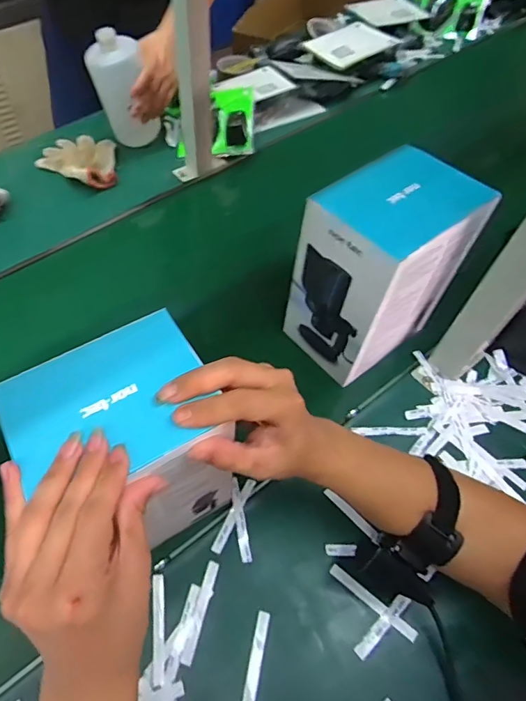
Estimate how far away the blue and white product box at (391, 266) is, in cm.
52.7
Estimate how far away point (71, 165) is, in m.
0.862
